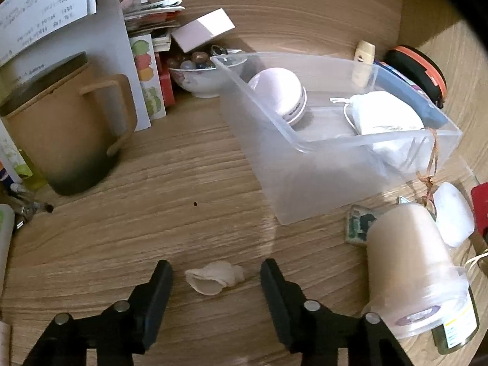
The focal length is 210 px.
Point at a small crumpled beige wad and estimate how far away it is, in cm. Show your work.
Location: (214, 282)
Endpoints: (210, 262), (220, 292)
Size in pixels = sqrt((220 - 210)^2 + (292 - 262)^2) = 32 px
True size: about 1.8 cm
Depth = focal length * true size / size in pixels = 210 * 1.8 / 32 = 11.8 cm
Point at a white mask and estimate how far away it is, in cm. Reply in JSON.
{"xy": [388, 117], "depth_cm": 14.6}
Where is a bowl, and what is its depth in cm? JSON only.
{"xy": [200, 77], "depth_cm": 21.1}
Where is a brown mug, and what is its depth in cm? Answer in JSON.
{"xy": [68, 125], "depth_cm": 12.1}
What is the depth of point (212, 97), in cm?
25.7
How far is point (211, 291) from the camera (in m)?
0.116
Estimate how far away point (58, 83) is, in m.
0.095
